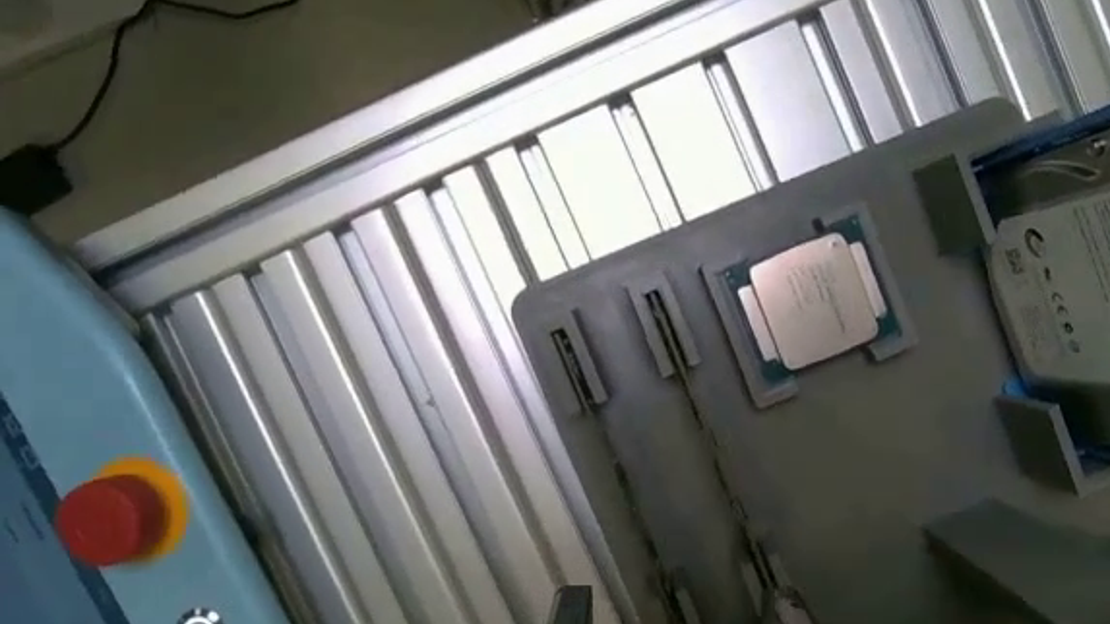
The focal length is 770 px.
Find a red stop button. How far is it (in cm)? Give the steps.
Pixel: (113, 518)
Opposite edges: (100, 480), (123, 562)
Apparent span = sqrt((123 - 100)**2 + (562 - 480)**2) = 85 px
True span ~ 2.8 cm
Distance = focal length * true span / apparent span = 770 * 2.8 / 85 = 25.4 cm
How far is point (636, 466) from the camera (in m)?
0.30
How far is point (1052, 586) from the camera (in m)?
0.22
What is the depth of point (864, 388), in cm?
29.4
